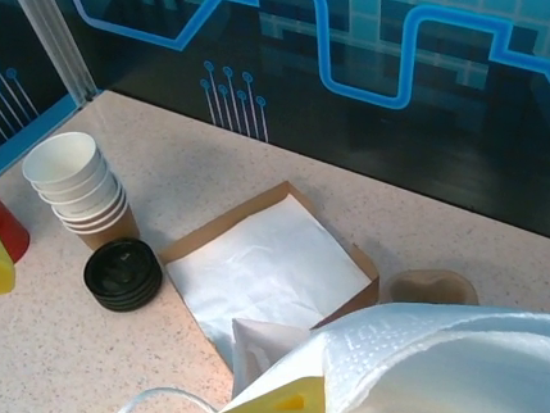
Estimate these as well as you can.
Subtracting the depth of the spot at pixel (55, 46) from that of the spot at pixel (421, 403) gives -89 centimetres.
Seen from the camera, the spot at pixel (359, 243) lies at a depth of 70 centimetres.
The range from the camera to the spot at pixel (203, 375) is 61 centimetres.
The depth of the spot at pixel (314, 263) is 65 centimetres.
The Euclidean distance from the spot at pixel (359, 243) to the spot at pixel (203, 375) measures 27 centimetres.
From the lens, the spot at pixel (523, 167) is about 61 centimetres away.
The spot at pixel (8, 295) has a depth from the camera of 72 centimetres.
